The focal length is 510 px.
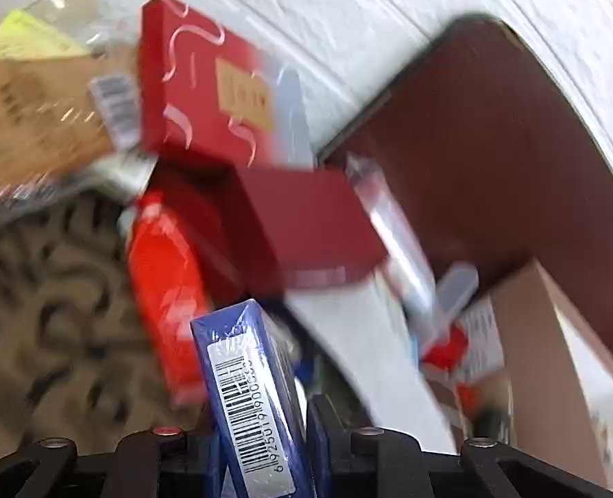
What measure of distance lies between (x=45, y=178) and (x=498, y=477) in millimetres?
216

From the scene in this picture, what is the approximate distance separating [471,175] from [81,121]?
12.69 inches

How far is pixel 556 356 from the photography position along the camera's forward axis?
38.4 centimetres

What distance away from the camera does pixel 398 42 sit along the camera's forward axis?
1.237ft

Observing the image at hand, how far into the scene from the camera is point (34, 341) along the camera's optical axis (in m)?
0.201

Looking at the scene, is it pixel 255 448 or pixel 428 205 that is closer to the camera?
pixel 255 448

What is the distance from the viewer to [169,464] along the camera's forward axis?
91mm

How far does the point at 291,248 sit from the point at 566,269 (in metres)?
0.358

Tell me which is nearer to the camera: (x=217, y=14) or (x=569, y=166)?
(x=217, y=14)

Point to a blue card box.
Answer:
(255, 405)

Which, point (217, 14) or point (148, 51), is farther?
point (217, 14)

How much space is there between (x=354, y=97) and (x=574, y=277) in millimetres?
302

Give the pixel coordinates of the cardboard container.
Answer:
[567, 370]

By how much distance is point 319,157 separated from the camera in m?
0.423

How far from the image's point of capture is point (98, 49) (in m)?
0.250

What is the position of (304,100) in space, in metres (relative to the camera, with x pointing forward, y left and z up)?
(0.405, 0.000, 0.121)

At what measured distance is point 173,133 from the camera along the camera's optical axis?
0.245 meters

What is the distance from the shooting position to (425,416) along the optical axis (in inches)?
11.55

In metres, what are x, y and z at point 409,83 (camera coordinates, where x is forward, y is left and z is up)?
(0.384, -0.082, 0.130)
